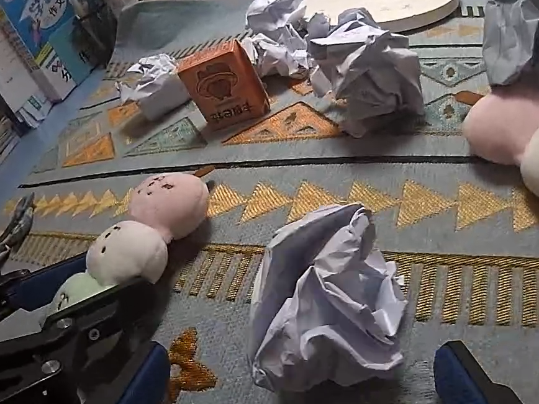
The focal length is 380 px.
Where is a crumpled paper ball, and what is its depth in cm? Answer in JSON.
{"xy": [326, 300], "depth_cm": 10.3}
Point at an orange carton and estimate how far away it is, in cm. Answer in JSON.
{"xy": [223, 92], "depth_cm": 23.1}
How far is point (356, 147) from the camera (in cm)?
20.3
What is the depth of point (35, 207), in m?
0.295
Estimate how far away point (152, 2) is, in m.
0.382
